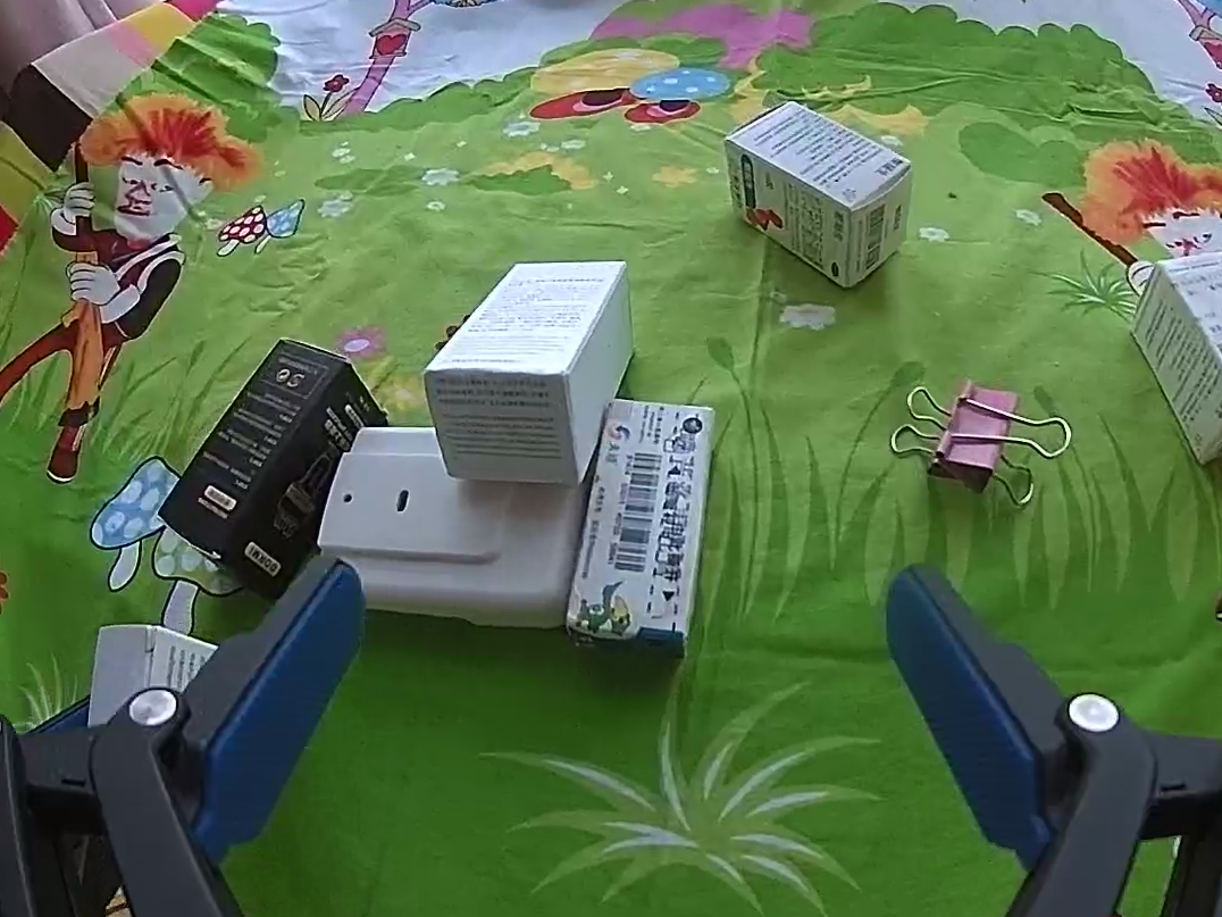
Prompt: Is the white barcode box seen at (644, 519) wider than a width of 7.5 cm? Answer yes or no.
Response: No

Prompt: With the white barcode box seen at (644, 519) as the goal, is the required motion of the small pink binder clip seen at (965, 436) to the left or to the right in the image?
Response: left

